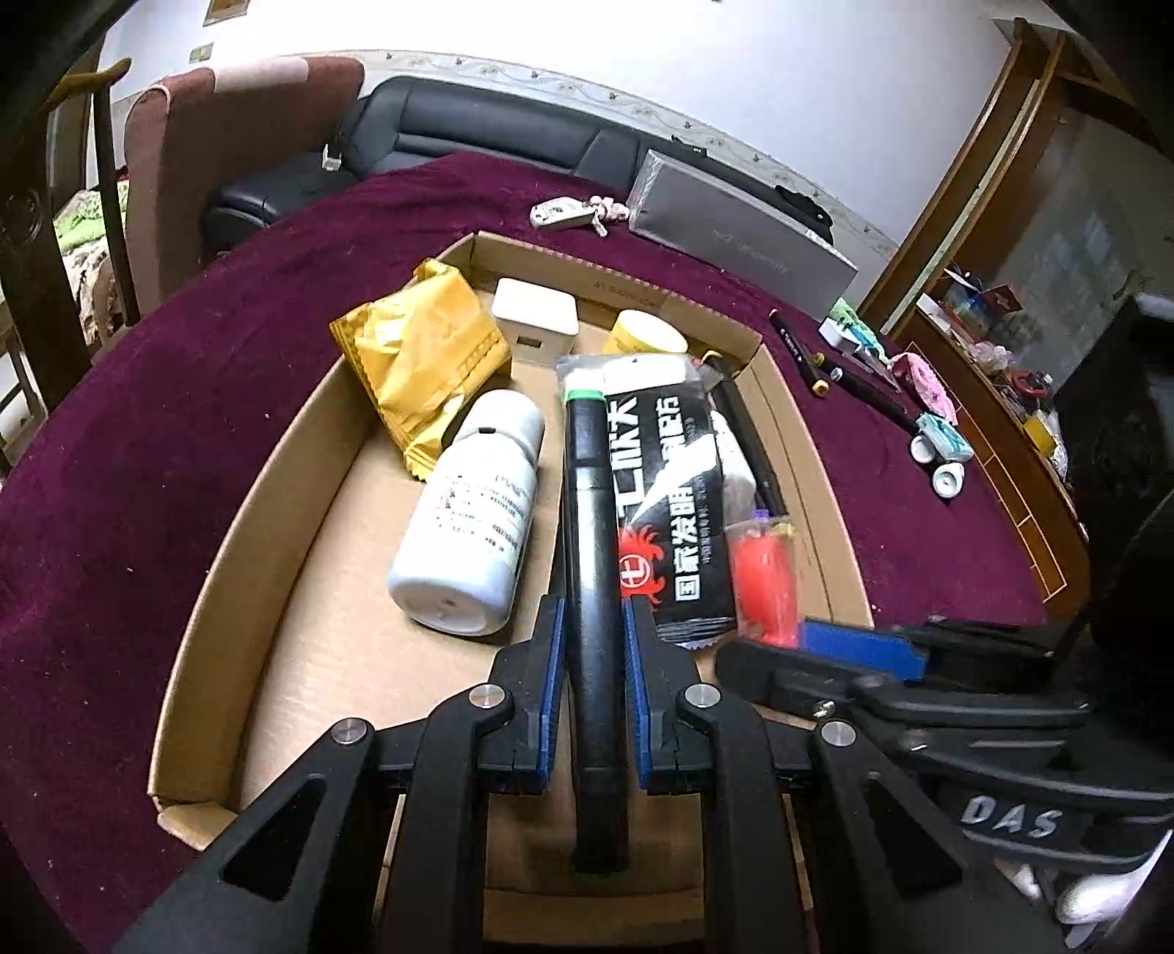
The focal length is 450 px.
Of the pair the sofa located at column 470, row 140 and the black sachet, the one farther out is the sofa.
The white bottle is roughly 1.2 in across.
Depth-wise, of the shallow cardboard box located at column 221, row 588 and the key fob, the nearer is the shallow cardboard box.
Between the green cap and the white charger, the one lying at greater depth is the white charger.
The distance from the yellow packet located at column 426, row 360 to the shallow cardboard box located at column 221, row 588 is 3.8 in.
